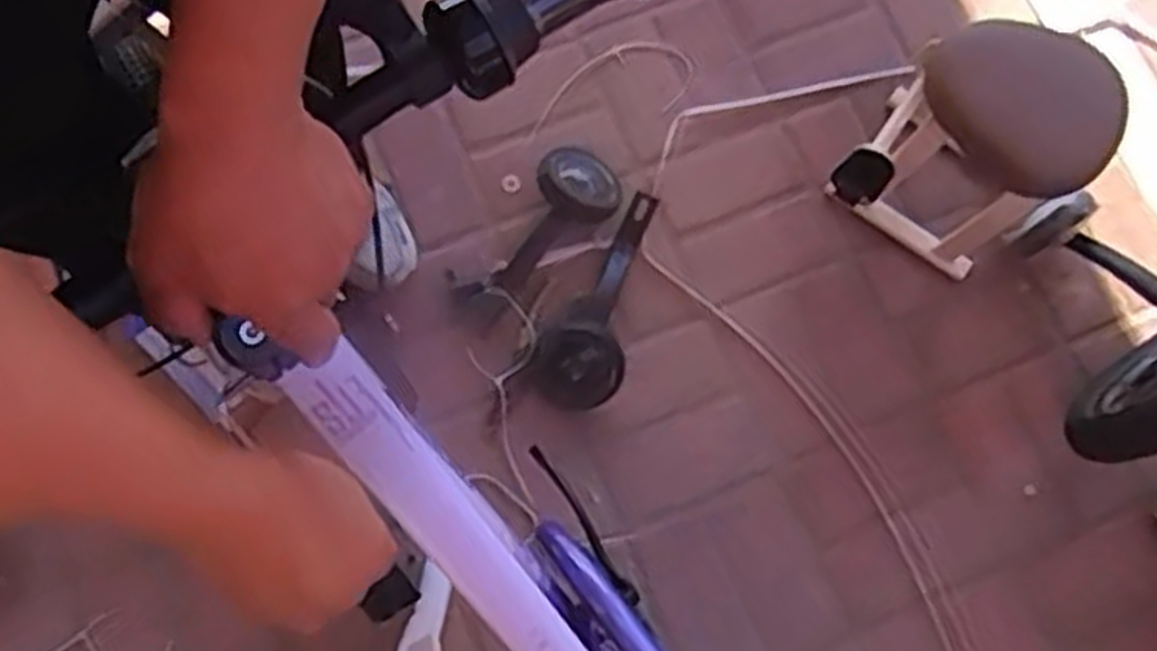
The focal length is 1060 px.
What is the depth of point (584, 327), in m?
1.24
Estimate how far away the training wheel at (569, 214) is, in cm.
128.5
